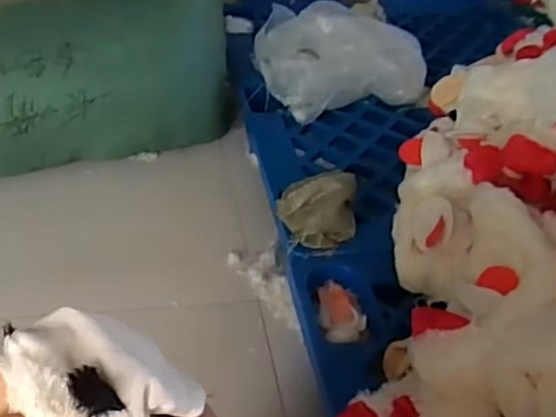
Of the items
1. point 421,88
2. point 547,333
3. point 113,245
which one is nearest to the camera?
point 547,333

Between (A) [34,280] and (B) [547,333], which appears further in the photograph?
(A) [34,280]

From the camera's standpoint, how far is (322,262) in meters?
1.277

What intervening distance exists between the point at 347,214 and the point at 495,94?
0.380 metres

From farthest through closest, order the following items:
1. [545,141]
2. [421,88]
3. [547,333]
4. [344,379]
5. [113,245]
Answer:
[421,88], [113,245], [545,141], [344,379], [547,333]

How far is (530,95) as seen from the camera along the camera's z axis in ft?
4.196

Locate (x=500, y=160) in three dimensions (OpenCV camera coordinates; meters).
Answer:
(0.410, -0.089, 1.249)

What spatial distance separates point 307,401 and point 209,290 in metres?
0.321

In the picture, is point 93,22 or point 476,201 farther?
point 93,22

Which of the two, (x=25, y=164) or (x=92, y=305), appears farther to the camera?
(x=25, y=164)

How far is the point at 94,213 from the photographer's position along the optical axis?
1.494 meters

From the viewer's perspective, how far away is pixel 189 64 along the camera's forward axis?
1539 millimetres

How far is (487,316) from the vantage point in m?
0.952

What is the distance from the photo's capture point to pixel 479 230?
1.124 meters

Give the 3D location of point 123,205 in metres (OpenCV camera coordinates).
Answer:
(-0.362, -0.007, 1.525)

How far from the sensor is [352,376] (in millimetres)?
1047

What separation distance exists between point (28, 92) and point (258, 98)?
555 mm

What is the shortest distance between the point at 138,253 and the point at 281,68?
0.581 metres

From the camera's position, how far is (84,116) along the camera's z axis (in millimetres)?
1472

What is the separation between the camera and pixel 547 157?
1216 millimetres

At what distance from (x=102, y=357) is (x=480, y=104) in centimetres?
113.1

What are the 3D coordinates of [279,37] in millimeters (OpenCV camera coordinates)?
(3, -450, 1738)

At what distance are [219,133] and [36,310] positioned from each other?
706 millimetres
